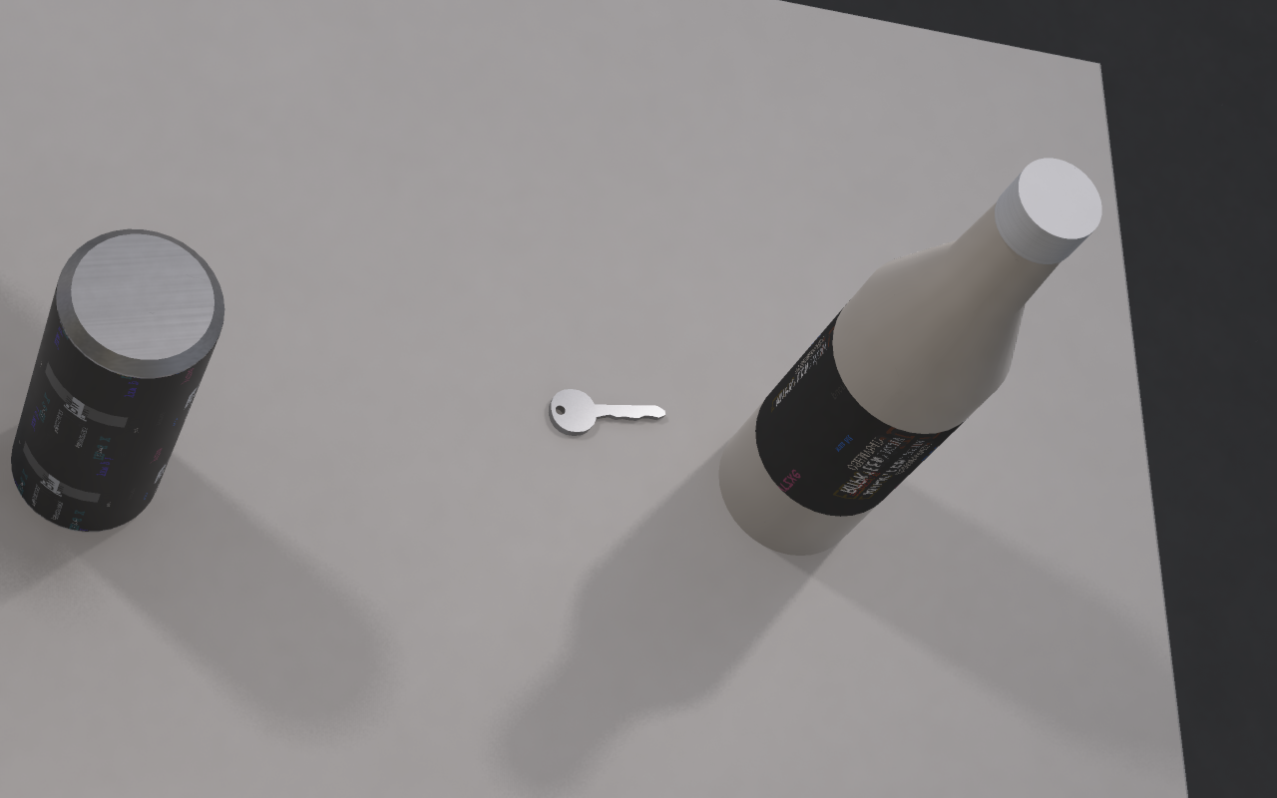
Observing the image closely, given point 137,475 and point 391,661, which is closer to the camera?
point 137,475

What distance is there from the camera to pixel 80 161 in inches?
37.21

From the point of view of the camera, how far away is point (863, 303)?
86.3 cm

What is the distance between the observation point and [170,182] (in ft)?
3.131

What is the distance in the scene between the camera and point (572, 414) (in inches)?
37.96

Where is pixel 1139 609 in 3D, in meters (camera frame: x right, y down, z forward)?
(0.207, 0.087, 1.018)

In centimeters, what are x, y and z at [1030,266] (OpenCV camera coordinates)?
(12.8, -4.3, 80.3)

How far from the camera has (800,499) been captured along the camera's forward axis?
3.066 feet

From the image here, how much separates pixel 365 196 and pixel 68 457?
202mm

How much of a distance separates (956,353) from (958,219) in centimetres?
24.5

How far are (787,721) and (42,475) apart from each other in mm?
294

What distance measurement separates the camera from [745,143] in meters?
1.056

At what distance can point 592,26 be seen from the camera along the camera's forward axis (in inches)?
41.56

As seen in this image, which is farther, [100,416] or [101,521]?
[101,521]

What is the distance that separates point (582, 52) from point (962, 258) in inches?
11.04

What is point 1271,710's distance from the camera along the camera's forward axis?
1890mm

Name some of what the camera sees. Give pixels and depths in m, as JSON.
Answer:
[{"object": "bottle", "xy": [901, 367], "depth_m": 0.851}]
